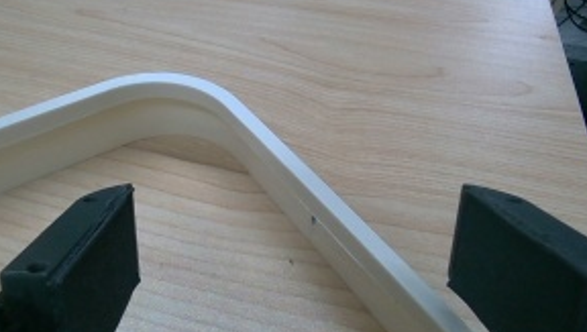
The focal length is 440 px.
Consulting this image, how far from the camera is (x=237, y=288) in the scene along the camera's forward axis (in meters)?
0.145

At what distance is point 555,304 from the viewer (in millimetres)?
73

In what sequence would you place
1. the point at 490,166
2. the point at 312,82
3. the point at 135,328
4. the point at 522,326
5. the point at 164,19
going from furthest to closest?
the point at 164,19 > the point at 312,82 > the point at 490,166 > the point at 135,328 > the point at 522,326

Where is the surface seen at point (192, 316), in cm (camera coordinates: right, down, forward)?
(-3.2, 4.8, 13.7)

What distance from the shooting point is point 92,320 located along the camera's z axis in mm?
70

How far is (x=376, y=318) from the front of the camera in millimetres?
141

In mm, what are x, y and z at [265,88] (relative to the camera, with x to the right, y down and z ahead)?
(-14, -38, 219)

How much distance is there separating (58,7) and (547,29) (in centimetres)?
29.1

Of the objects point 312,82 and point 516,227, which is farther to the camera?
point 312,82

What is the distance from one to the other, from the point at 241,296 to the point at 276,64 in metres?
0.132

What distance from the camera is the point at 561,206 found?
0.590 feet

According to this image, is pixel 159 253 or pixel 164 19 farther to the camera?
pixel 164 19

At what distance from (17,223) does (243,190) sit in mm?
86

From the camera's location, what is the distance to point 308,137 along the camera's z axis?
19.8 cm

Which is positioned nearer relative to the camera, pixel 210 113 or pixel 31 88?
pixel 210 113

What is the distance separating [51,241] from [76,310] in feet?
0.040

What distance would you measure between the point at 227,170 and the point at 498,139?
0.120 m

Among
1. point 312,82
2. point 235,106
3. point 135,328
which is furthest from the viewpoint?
point 312,82

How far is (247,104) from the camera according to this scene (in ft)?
0.689

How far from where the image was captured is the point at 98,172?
0.175m

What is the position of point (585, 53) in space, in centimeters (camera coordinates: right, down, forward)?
(86.3, -33.1, 139.8)

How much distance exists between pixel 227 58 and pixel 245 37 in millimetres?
22

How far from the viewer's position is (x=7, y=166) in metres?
0.157
